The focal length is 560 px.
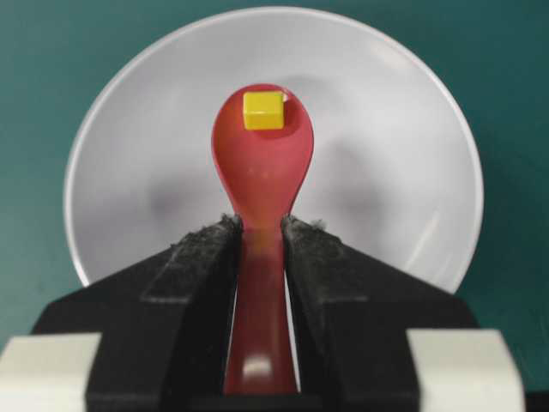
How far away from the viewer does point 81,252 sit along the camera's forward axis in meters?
0.202

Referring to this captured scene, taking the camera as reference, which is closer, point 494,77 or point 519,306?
point 519,306

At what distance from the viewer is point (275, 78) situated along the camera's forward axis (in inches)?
10.34

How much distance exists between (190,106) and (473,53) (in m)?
0.152

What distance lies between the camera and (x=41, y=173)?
293 mm

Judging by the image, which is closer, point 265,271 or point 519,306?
point 265,271

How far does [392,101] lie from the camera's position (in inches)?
9.68

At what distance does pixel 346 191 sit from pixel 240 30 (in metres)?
0.089

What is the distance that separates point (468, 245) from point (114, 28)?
23.4cm

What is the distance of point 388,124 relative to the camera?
25.4 cm

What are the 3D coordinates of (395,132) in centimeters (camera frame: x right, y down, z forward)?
(5.7, -3.7, 25.3)

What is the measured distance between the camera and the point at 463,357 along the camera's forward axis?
72mm

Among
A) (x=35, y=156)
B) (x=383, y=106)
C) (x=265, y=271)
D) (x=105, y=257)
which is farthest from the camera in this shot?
(x=35, y=156)

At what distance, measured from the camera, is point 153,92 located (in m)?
0.244

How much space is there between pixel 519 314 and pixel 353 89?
0.125m

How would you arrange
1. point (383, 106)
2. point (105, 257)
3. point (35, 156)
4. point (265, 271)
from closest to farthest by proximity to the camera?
1. point (265, 271)
2. point (105, 257)
3. point (383, 106)
4. point (35, 156)

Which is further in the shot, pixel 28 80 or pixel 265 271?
pixel 28 80

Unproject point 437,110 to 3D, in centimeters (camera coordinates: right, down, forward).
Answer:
(6.8, -4.2, 22.7)

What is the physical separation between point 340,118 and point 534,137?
9.6cm

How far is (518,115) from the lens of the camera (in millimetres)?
279

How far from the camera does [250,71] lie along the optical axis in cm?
25.9

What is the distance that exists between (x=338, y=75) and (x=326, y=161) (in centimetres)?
4.2

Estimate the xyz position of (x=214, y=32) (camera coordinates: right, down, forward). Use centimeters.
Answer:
(-2.5, -7.8, 24.0)
